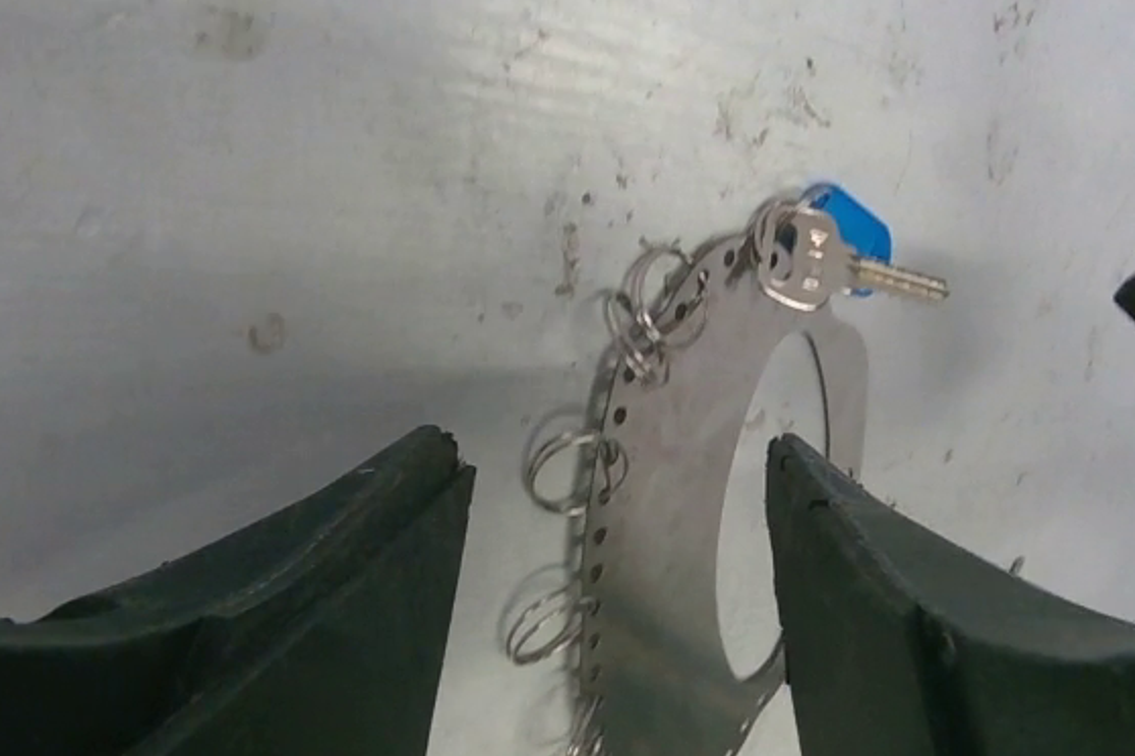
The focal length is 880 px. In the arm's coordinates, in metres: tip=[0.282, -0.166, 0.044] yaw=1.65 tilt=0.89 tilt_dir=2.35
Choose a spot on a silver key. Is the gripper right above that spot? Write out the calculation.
Silver key: at (808, 267)
Where the gripper would land: (486, 384)
Gap right in the picture: about 0.095 m
Gap up in the picture: about 0.008 m
Picture right, in the arm's axes = (cos(yaw), sin(yaw)) = (cos(1.65), sin(1.65)) = (-0.079, 0.997)
Picture up, in the arm's axes = (-sin(yaw), cos(yaw)) = (-0.997, -0.079)
Move = gap right * picture right + gap up * picture up = 0.095 * (-0.079, 0.997) + 0.008 * (-0.997, -0.079) = (-0.015, 0.094) m
New position = tip + move = (0.282, -0.166) + (-0.015, 0.094) = (0.267, -0.072) m
Length of the move = sqrt((-0.015)^2 + 0.094^2) = 0.095 m
Lined up (within 0.02 m)? 0.095 >= 0.02, so no
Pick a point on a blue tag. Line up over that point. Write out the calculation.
Blue tag: at (863, 230)
Where the gripper would land: (486, 384)
Gap right in the picture: about 0.117 m
Gap up in the picture: about 0.014 m
Picture right, in the arm's axes = (cos(yaw), sin(yaw)) = (cos(1.65), sin(1.65)) = (-0.079, 0.997)
Picture up, in the arm's axes = (-sin(yaw), cos(yaw)) = (-0.997, -0.079)
Move = gap right * picture right + gap up * picture up = 0.117 * (-0.079, 0.997) + 0.014 * (-0.997, -0.079) = (-0.023, 0.116) m
New position = tip + move = (0.282, -0.166) + (-0.023, 0.116) = (0.259, -0.050) m
Length of the move = sqrt((-0.023)^2 + 0.116^2) = 0.118 m
Lined up before moving (within 0.02 m)? 0.118 >= 0.02, so no
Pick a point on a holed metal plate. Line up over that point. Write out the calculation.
Holed metal plate: at (678, 708)
Where the gripper would land: (486, 384)
Gap right in the picture: about 0.057 m
Gap up in the picture: about -0.117 m
Picture right, in the arm's axes = (cos(yaw), sin(yaw)) = (cos(1.65), sin(1.65)) = (-0.079, 0.997)
Picture up, in the arm's axes = (-sin(yaw), cos(yaw)) = (-0.997, -0.079)
Move = gap right * picture right + gap up * picture up = 0.057 * (-0.079, 0.997) + (-0.117) * (-0.997, -0.079) = (0.112, 0.066) m
New position = tip + move = (0.282, -0.166) + (0.112, 0.066) = (0.394, -0.100) m
Length of the move = sqrt(0.112^2 + 0.066^2) = 0.130 m
Lined up before moving (within 0.02 m)? 0.130 >= 0.02, so no
